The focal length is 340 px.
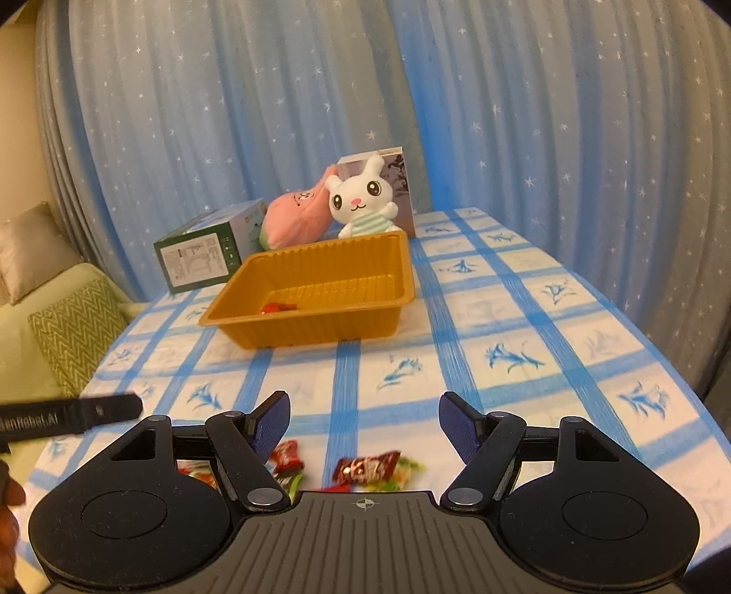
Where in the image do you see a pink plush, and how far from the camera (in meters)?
(297, 220), 0.684 meters

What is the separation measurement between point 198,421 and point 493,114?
2.836 feet

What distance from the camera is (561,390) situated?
11.14 inches

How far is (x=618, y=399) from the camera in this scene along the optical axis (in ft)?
0.82

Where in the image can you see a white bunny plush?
[363, 204]

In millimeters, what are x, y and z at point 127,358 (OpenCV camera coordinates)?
(-411, 74, 486)

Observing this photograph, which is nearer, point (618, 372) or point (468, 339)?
point (618, 372)

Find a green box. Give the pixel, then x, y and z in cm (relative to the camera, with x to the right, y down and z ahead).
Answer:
[201,254], at (-34.2, -12.9, 65.2)

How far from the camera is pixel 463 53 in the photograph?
0.63 meters

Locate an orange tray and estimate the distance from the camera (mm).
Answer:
(320, 327), 403 mm

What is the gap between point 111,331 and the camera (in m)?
1.07

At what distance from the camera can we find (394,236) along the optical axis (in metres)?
0.53

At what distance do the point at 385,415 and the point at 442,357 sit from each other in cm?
9.9

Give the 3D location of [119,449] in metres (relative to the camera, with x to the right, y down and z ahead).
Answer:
(-0.061, 0.033, 0.064)

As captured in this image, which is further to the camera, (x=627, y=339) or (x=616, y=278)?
(x=616, y=278)

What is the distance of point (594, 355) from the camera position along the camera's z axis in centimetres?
30.8

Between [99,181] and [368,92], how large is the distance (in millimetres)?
1184

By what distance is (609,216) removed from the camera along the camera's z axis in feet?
2.46

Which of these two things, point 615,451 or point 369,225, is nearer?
point 615,451

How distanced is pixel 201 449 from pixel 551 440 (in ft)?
0.31

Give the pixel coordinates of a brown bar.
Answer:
(367, 466)

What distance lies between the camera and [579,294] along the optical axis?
0.41m
